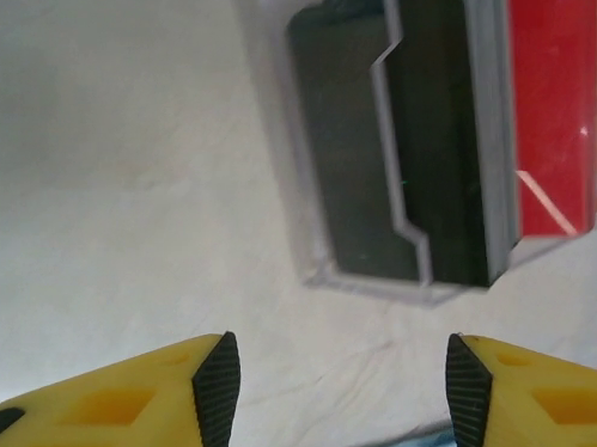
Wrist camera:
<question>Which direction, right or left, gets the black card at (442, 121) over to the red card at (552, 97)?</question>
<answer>Right</answer>
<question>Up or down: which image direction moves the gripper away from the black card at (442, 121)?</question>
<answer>Down</answer>
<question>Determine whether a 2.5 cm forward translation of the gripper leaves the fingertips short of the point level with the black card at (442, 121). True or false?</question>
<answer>True</answer>
